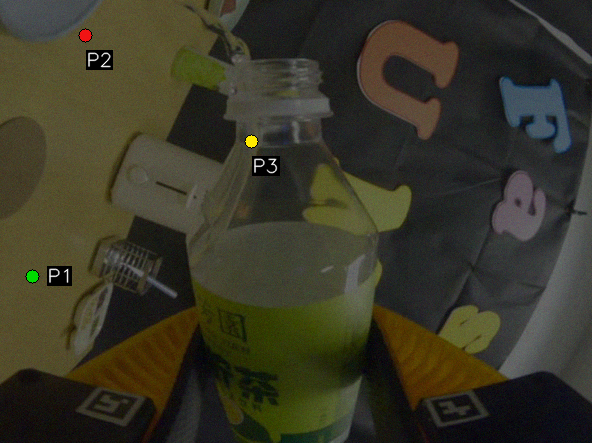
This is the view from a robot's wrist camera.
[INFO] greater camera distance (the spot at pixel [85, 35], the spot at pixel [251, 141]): the spot at pixel [85, 35]
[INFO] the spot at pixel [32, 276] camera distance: 17 inches
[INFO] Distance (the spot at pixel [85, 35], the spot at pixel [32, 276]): 16 inches
